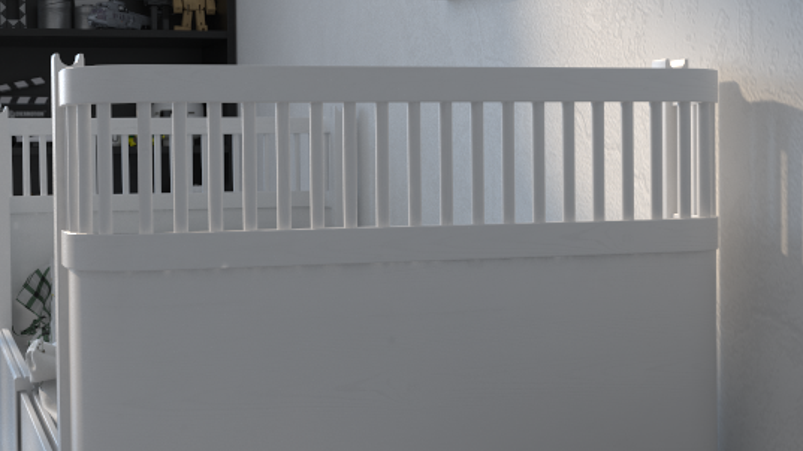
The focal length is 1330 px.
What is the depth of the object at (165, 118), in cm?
361.1
